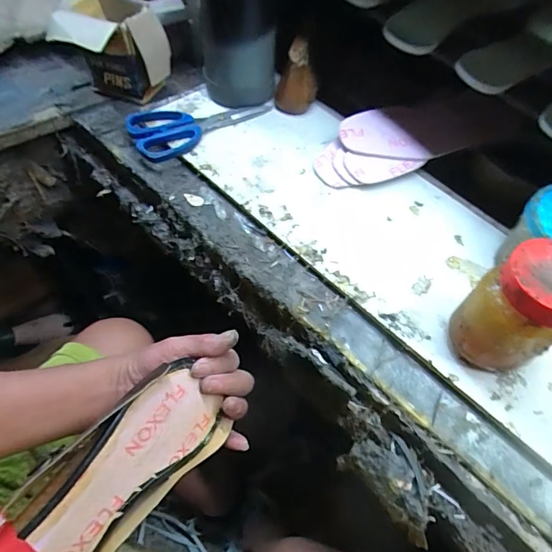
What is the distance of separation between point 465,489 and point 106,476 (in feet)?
0.969

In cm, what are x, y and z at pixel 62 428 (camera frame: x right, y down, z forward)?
(-19.7, 14.3, 40.4)

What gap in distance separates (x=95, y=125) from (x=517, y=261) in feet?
1.671

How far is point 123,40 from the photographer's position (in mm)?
512

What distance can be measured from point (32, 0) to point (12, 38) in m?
0.093

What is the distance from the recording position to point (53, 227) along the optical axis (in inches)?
26.04

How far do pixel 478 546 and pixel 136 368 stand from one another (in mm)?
349

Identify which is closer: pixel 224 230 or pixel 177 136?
pixel 224 230

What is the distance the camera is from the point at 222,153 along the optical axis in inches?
20.19

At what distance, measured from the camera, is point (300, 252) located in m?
0.439

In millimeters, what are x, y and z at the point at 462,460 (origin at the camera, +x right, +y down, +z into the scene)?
(160, 157, 337)

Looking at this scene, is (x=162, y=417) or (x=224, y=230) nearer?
(x=162, y=417)

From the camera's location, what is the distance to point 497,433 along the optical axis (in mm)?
350

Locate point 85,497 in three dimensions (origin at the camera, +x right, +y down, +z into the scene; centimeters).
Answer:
(-14.5, 17.1, 32.9)

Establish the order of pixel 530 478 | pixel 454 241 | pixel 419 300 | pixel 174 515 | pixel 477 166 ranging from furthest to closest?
pixel 174 515
pixel 477 166
pixel 454 241
pixel 419 300
pixel 530 478

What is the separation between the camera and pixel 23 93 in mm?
585

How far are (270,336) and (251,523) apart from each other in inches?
23.92

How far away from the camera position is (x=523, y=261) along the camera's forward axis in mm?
297

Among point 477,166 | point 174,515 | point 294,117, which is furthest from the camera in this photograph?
point 174,515

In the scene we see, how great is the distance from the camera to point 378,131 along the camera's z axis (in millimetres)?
499

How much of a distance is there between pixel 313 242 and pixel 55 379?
0.286 m

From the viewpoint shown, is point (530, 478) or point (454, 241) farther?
point (454, 241)

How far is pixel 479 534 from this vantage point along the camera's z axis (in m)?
0.334
